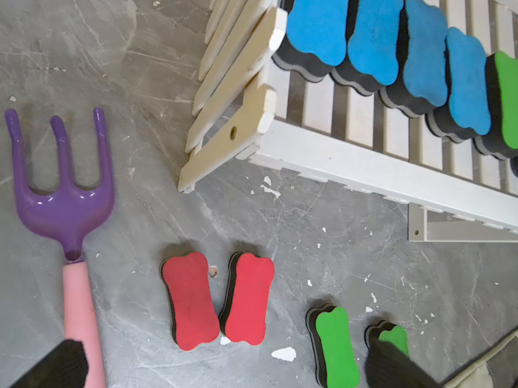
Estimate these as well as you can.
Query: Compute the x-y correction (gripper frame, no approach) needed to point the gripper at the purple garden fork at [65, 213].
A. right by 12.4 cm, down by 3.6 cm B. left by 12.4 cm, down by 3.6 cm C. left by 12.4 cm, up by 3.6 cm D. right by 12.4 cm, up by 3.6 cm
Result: B
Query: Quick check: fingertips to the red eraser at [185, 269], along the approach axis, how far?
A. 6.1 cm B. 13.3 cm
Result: B
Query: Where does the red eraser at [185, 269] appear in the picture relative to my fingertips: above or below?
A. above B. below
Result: A
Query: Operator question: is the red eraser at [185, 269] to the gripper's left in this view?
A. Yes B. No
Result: A
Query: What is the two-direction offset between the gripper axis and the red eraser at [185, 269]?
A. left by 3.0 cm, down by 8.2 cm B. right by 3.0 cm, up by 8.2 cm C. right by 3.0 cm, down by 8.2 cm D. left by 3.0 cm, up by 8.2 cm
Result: A
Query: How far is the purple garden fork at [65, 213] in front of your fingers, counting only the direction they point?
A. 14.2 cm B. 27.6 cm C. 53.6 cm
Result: A
